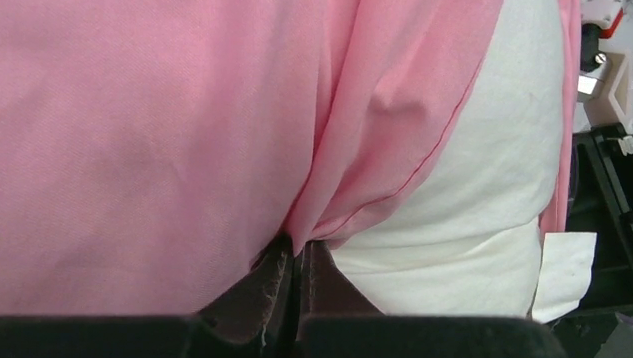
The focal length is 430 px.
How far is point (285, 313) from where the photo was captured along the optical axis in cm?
8.0

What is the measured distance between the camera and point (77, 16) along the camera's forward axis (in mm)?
123

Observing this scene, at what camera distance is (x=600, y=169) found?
0.747ft

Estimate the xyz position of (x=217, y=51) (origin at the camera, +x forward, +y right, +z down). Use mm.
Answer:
(123, -28, -36)

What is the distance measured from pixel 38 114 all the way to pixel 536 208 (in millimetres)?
180

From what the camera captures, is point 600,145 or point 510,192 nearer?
point 510,192

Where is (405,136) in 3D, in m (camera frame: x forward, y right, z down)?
(0.119, 0.025, -0.012)

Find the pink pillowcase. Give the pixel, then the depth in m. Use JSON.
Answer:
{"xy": [95, 111], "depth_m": 0.125}

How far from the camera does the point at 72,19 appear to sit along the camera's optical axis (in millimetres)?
123

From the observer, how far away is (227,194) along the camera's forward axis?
126mm

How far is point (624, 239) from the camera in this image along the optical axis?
22.7 centimetres

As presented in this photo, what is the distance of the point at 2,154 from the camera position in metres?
0.122

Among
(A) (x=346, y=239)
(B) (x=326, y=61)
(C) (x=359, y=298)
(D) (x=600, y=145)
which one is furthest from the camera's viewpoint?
(D) (x=600, y=145)

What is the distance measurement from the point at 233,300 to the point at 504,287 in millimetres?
133

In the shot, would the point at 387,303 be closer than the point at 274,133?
No

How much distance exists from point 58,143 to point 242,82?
56 mm

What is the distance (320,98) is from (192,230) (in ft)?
0.179

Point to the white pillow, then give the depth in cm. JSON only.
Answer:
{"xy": [485, 171], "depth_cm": 14.9}

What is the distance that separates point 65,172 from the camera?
0.125 m
